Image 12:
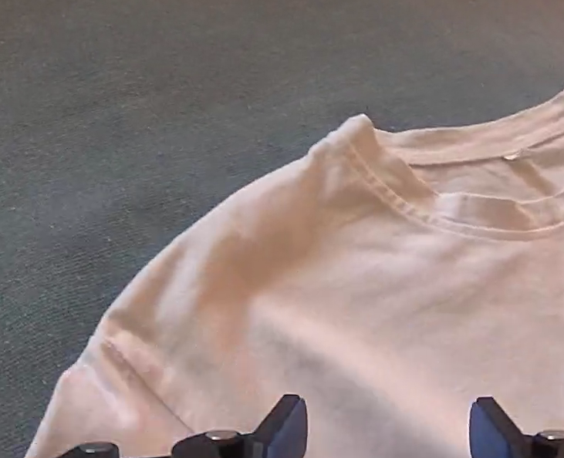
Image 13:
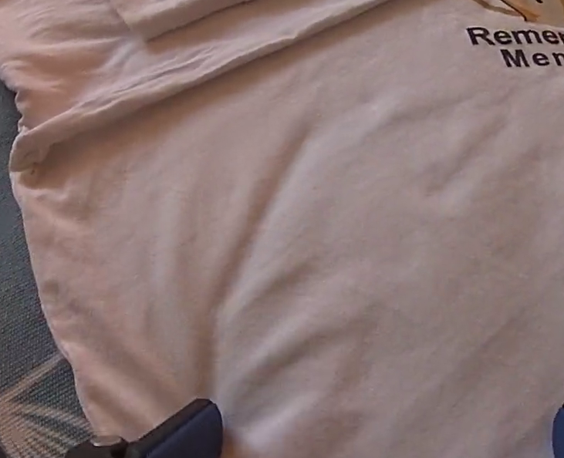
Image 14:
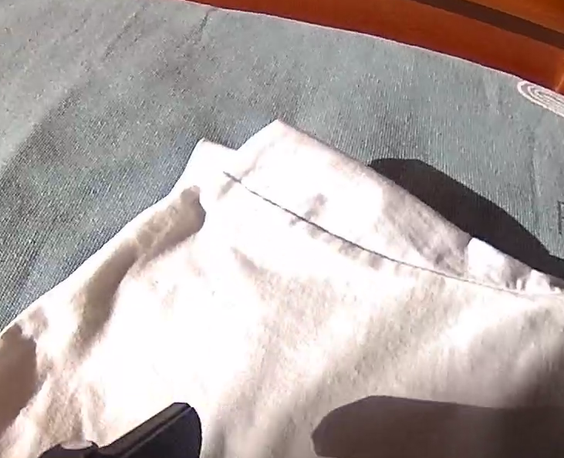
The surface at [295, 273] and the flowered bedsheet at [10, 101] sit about 208 millimeters from each other.
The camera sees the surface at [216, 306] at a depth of 204 millimeters.
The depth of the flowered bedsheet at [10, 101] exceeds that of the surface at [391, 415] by 121 millimeters.
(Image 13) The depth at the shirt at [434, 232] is 173 millimeters.
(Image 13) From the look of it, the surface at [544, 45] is 208 millimeters from the camera.
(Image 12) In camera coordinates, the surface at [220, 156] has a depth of 257 millimeters.
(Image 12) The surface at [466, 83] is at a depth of 324 millimeters.
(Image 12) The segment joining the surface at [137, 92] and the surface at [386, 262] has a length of 144 millimeters.
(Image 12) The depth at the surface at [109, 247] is 222 millimeters.
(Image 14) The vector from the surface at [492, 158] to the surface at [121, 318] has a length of 207 millimeters.
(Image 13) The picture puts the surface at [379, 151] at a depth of 191 millimeters.
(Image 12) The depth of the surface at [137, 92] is 271 millimeters.
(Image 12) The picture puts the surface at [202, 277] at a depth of 215 millimeters.
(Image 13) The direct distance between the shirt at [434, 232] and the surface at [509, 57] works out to 87 millimeters.
